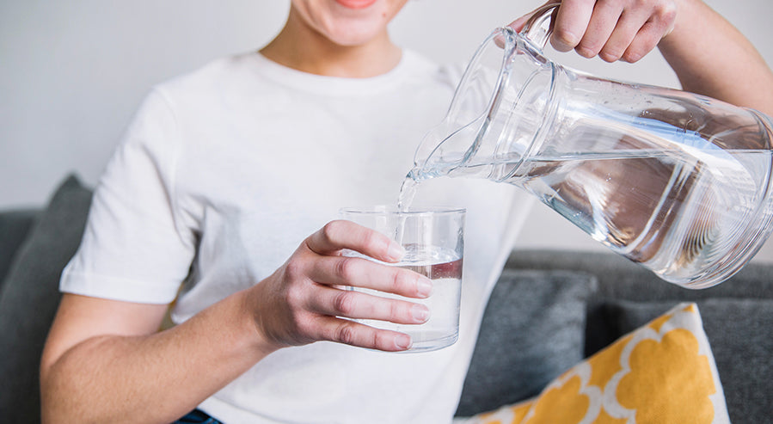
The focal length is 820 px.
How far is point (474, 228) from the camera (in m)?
0.780
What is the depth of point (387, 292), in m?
0.525
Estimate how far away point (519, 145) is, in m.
0.549
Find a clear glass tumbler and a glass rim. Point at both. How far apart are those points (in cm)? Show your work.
Clear glass tumbler: at (426, 260), depth ≈ 54.0 cm
Glass rim: at (400, 212), depth ≈ 53.6 cm
Gap in the image plane ≈ 3.6 cm
Depth gap = 54.0 - 53.6 = 0.4 cm
Total distance = √(gap in the image plane² + depth gap²) = √(3.6² + 0.4²) = 3.6 cm
